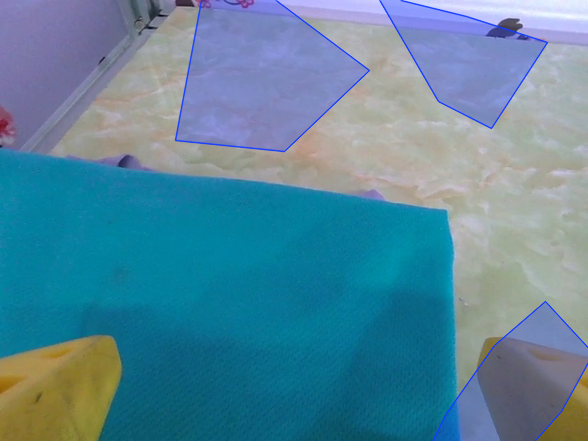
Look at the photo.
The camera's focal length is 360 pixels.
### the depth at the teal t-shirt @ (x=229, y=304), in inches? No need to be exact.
about 5 inches

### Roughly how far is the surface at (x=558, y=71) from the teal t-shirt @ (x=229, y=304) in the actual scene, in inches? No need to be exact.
about 14 inches

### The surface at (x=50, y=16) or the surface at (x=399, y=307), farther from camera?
the surface at (x=50, y=16)

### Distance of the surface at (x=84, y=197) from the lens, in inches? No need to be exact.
about 6 inches

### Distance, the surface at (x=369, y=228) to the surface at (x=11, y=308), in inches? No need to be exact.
about 5 inches

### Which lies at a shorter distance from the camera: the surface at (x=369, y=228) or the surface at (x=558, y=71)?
the surface at (x=369, y=228)

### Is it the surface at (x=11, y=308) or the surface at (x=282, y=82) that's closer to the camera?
the surface at (x=11, y=308)

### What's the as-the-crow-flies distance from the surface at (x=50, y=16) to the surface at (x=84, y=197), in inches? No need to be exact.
about 10 inches

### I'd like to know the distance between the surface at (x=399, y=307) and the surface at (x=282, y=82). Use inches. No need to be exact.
about 9 inches

